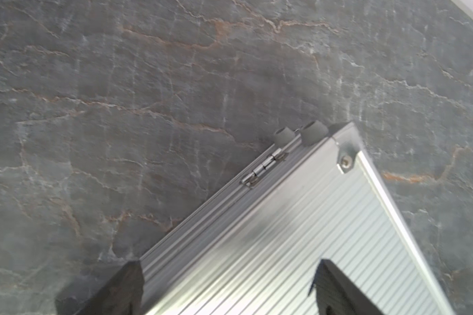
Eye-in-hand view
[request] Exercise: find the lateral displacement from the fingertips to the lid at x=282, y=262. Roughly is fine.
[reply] From here, 3 cm right.
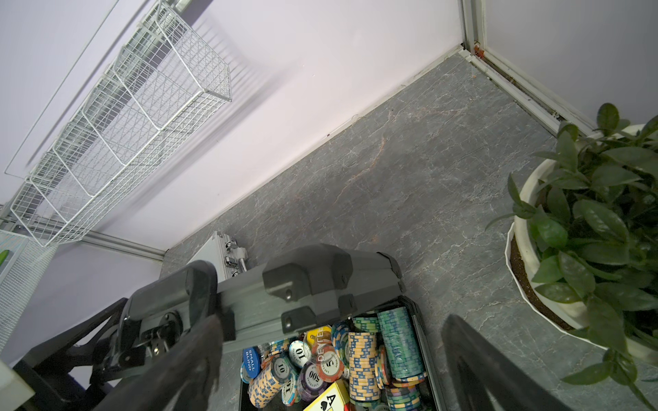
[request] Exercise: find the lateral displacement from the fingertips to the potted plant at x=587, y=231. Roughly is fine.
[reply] From here, 18 cm right.
